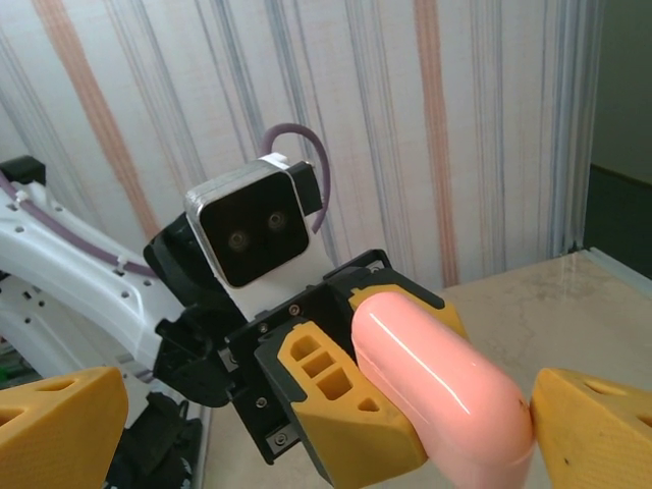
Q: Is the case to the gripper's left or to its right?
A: right
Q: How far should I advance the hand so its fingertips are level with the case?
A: 0.6 centimeters
